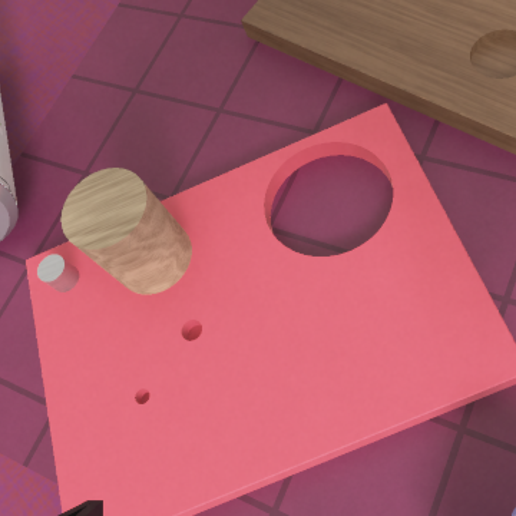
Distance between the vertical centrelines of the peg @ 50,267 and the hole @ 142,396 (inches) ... 2.7
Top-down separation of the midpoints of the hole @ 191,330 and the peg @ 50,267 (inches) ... 2.6
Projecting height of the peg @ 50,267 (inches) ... 0.5
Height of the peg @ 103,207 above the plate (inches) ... 1.7
